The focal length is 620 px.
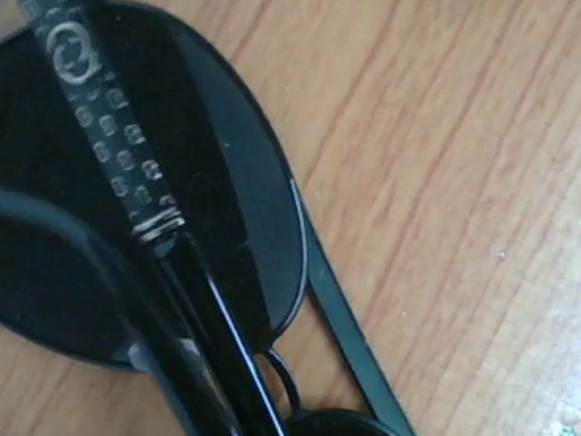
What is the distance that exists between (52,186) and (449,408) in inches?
2.85

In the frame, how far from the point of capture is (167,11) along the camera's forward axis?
10.4 centimetres

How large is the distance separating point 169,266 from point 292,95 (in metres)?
0.037

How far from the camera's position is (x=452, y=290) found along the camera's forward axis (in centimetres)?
10.2

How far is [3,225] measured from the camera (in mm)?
94

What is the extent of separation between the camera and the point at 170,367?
0.085 metres

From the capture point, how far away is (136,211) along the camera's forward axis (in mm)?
85

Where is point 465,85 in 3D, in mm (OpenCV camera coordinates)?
(29, -22, 104)

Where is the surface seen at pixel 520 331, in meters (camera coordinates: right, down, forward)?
(0.039, 0.019, 0.101)

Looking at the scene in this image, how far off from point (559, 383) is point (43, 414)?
0.087 meters

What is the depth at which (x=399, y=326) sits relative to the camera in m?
0.102

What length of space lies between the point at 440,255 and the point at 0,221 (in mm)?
70

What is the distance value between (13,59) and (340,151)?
0.052m

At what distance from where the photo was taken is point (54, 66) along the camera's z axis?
0.083 metres

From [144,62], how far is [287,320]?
4.4cm

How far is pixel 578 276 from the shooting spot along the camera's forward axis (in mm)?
102

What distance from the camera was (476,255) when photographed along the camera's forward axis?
10.2 cm

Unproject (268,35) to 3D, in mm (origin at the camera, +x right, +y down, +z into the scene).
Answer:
(-4, -30, 104)
